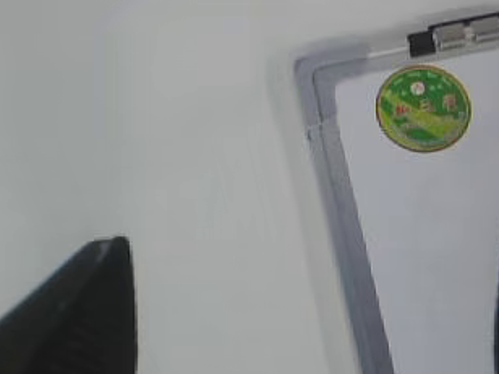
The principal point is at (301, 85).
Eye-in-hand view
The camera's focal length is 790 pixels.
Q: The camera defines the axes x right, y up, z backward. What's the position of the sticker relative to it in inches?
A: [2.7, -0.5, -17.9]
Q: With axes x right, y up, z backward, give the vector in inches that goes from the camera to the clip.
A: [4.0, 1.2, -18.4]
